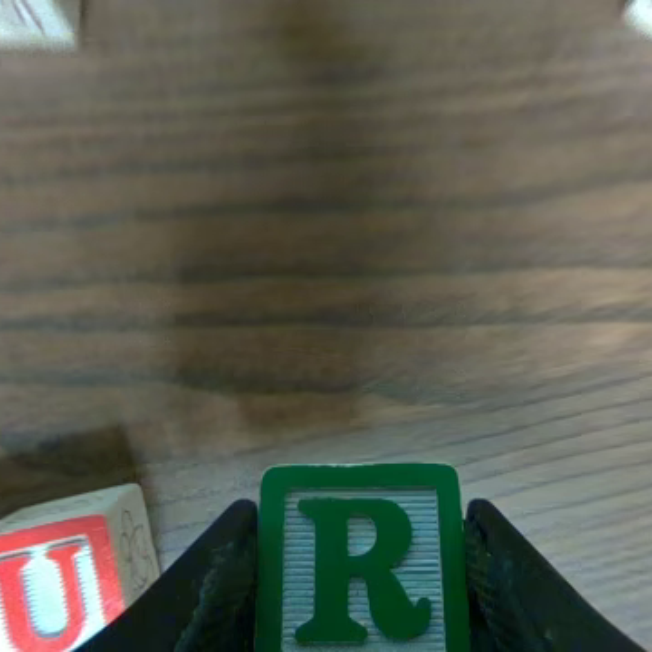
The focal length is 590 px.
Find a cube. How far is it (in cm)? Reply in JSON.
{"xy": [359, 526], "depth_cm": 8.4}
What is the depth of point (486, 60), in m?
0.164
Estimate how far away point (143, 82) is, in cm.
15.2
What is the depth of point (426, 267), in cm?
15.8
